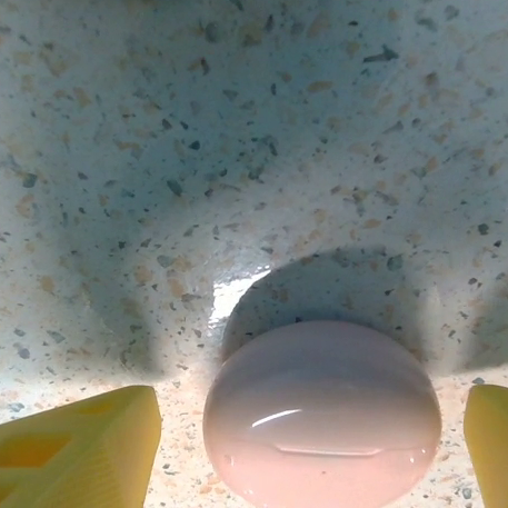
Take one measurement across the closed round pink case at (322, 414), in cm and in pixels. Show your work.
True size ≈ 4.7 cm
Edges: (203, 414), (440, 414)
Size in pixels = 440 - 203 = 237 px
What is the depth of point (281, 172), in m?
0.078
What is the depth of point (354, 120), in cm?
7.3
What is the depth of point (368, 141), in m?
0.075
